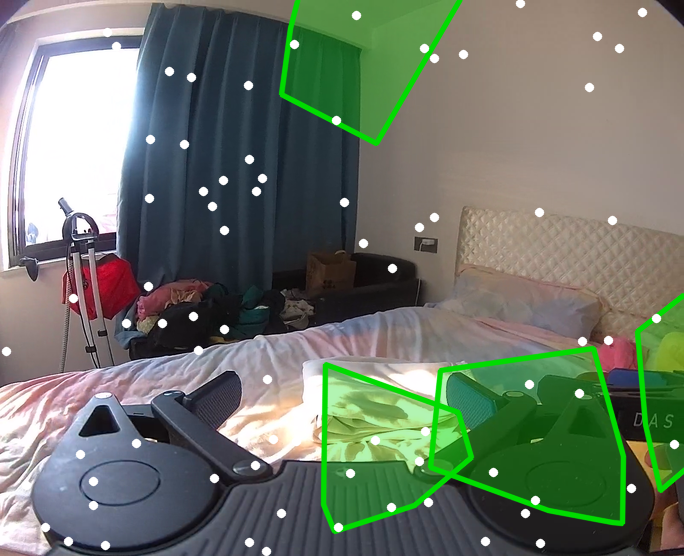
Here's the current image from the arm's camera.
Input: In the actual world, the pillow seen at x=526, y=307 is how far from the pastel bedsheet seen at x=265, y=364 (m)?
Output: Best guess: 0.96 m.
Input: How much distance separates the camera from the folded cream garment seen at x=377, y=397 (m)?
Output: Roughly 0.57 m.
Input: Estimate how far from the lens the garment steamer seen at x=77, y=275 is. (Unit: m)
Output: About 0.94 m from the camera.
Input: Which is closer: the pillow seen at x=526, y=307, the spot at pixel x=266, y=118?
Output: The pillow seen at x=526, y=307 is the nearer one.
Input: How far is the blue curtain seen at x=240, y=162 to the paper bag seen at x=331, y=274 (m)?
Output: Around 0.89 m.
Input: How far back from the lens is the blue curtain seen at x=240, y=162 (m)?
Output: It's about 1.72 m away.
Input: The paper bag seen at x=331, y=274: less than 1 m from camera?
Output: nope
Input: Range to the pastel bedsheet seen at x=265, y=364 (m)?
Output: Depth: 0.81 m.
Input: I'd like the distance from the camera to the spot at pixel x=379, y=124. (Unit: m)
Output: About 1.99 m from the camera.
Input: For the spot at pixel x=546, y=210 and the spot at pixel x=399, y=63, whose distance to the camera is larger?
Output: The spot at pixel x=399, y=63 is farther.
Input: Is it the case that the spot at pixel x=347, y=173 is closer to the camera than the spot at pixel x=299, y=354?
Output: nope
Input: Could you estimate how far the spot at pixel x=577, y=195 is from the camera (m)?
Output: Estimated at 1.10 m.
